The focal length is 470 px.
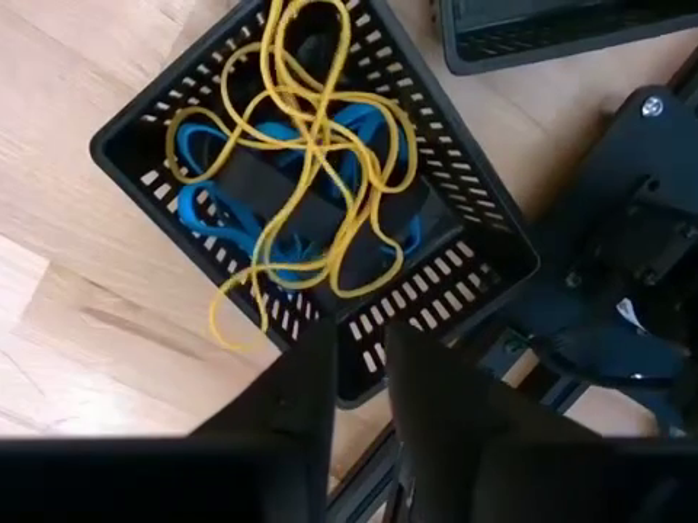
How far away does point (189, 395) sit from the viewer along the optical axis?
0.261m

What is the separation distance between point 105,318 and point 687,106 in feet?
0.979

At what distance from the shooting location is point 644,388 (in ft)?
0.858

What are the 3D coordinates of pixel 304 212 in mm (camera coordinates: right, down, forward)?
(-19, -21, 201)

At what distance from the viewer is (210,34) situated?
0.158 m

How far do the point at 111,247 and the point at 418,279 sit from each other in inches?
6.08

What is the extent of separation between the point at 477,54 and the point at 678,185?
0.131 metres

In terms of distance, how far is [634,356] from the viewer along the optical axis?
0.267 metres

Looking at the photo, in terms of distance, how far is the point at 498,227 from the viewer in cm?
21.0

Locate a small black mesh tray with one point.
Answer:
(454, 285)

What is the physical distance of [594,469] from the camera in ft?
0.132

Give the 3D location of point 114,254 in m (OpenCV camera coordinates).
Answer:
(-0.117, -0.003, 0.227)

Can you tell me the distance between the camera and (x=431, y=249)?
0.247 metres

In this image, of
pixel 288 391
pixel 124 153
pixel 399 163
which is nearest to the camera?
pixel 288 391

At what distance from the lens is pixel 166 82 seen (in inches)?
6.30

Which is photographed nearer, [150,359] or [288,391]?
[288,391]

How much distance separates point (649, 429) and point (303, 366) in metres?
0.321

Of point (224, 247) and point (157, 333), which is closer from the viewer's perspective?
point (224, 247)
